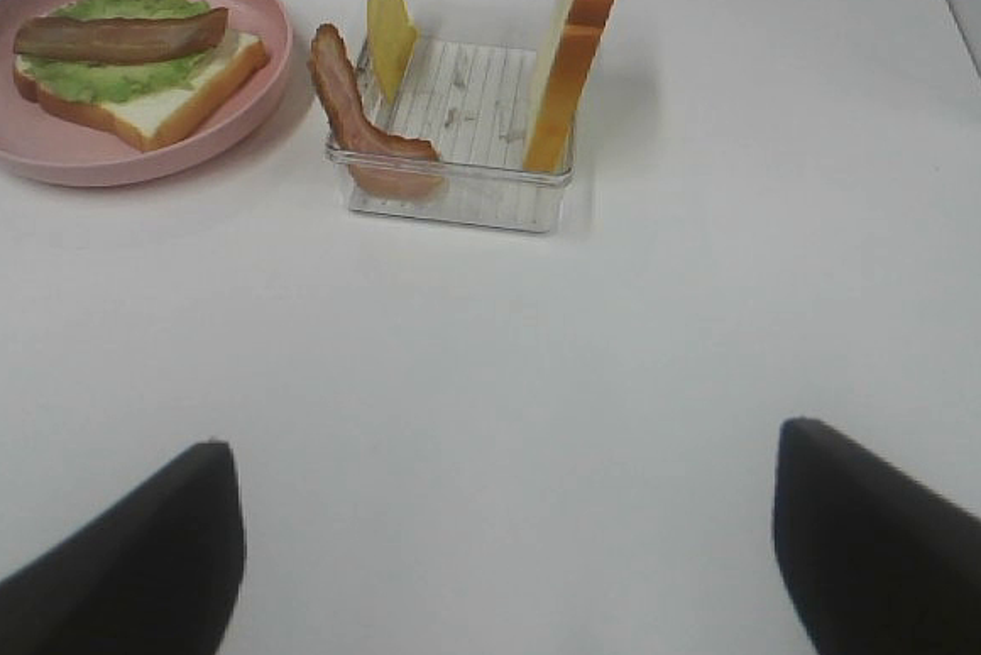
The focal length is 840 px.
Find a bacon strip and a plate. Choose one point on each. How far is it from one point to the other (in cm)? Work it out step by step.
Bacon strip: at (126, 41), depth ≈ 52.4 cm
Plate: at (31, 143), depth ≈ 49.8 cm
Gap across the image ≈ 7.9 cm
Depth gap = 52.4 - 49.8 = 2.6 cm
Straight-line distance = √(gap across the image² + depth gap²) = √(7.9² + 2.6²) = 8.3 cm
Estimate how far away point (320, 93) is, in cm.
43.8
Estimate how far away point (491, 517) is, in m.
0.366
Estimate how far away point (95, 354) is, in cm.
41.2
